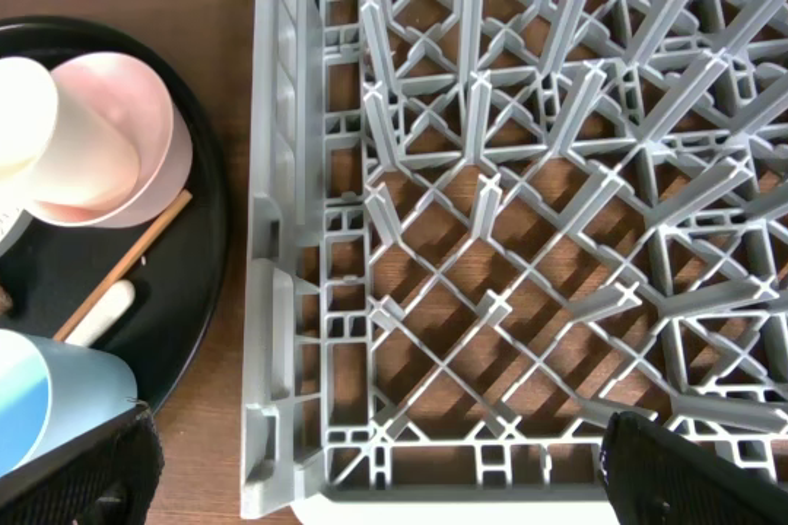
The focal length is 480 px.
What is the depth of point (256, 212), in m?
0.223
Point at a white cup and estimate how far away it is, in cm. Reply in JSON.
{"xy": [34, 146], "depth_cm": 26.0}
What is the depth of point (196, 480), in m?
0.303
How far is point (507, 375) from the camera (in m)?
0.285
